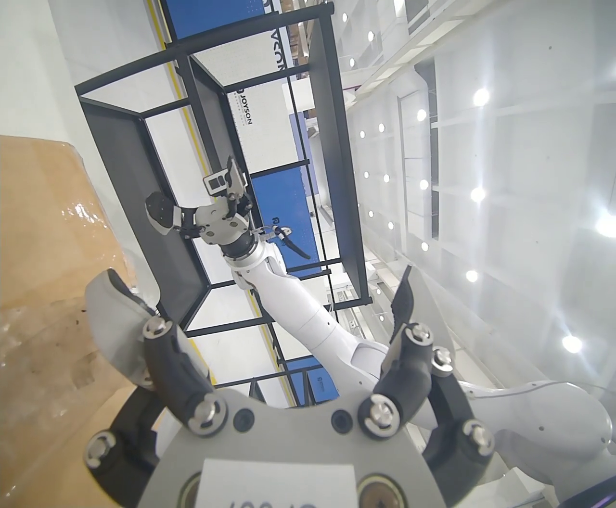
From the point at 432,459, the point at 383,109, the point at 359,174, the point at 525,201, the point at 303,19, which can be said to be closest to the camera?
the point at 432,459

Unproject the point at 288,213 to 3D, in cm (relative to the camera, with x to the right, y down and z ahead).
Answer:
(-7.9, -55.6, 288.8)

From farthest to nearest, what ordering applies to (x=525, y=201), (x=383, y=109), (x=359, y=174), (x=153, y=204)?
(x=359, y=174) → (x=383, y=109) → (x=525, y=201) → (x=153, y=204)

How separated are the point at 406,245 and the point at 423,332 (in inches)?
237.55

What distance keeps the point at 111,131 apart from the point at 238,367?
89.16 inches

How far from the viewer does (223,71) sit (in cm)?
229.2

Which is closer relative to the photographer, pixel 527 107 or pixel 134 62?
pixel 134 62

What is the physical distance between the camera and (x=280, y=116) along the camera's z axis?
2497 mm

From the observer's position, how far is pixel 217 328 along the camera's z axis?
32.04 inches

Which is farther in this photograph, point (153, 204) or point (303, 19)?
point (303, 19)

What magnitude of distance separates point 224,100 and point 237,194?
74.1cm

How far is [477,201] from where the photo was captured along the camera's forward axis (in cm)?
424.3

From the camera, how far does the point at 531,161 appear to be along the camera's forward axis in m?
3.504

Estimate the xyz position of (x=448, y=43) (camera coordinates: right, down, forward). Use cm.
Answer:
(263.2, -366.0, 359.0)

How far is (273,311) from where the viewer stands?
426 millimetres

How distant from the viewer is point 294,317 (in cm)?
41.6

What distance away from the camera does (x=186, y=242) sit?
1031 millimetres

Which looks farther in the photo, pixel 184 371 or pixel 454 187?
pixel 454 187

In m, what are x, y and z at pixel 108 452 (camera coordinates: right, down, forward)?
(-0.055, 0.057, 0.062)

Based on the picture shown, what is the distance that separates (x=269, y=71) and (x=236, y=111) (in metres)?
0.520

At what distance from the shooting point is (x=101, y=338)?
74 mm

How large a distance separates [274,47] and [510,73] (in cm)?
365.6

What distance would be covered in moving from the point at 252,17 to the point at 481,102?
3.714 metres
